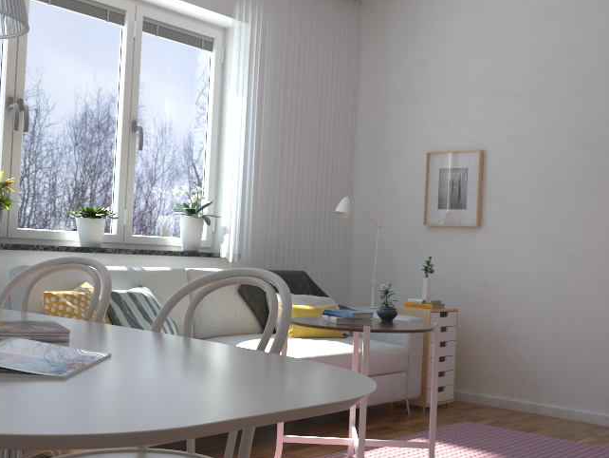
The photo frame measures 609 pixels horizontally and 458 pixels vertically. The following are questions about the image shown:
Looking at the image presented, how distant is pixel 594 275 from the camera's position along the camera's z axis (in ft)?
17.0

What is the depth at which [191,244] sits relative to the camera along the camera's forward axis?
5.31 metres

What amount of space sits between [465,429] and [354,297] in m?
1.84

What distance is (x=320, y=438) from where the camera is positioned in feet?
11.8

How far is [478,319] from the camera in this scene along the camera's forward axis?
18.7ft

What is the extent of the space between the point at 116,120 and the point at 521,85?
264cm

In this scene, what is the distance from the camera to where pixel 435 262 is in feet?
19.5

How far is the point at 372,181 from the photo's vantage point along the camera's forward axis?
6.34 m

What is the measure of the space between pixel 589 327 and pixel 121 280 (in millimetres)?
2858

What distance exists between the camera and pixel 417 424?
486cm

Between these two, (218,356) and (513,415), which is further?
(513,415)

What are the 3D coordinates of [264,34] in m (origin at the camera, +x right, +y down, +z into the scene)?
(-0.26, -1.28, 5.56)

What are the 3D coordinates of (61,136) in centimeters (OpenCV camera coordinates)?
(-138, -52, 481)

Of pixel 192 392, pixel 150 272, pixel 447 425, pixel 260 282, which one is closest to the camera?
pixel 192 392

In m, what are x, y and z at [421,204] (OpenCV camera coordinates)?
(0.84, -0.17, 6.04)

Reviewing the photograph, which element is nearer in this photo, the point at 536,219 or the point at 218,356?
the point at 218,356

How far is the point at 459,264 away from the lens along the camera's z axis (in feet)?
19.1

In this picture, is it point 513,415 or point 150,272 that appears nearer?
point 150,272

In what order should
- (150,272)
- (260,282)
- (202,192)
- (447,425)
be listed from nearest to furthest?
(260,282), (150,272), (447,425), (202,192)

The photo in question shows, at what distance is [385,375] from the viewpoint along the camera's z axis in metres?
4.86

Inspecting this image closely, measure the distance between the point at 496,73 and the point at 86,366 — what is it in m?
4.91

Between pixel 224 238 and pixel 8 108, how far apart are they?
5.02 ft

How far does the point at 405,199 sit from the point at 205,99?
1620 mm
